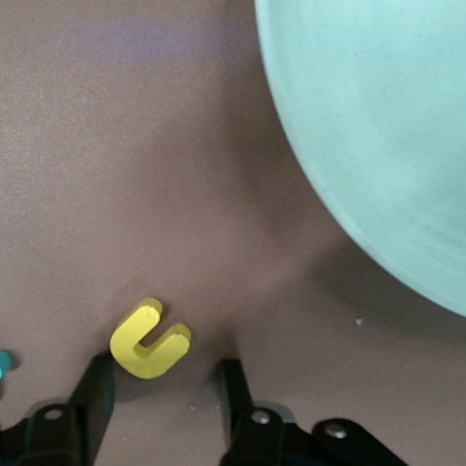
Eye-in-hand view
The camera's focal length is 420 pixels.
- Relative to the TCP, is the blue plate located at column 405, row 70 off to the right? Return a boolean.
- true
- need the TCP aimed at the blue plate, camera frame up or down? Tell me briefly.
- Up.
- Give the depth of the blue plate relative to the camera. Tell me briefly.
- The camera is 12.6 cm from the blue plate.
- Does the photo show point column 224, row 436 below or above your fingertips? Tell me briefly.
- Point column 224, row 436 appears below the fingertips in the photo.
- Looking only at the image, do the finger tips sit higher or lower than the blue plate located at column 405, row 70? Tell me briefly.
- The finger tips are lower in the image.
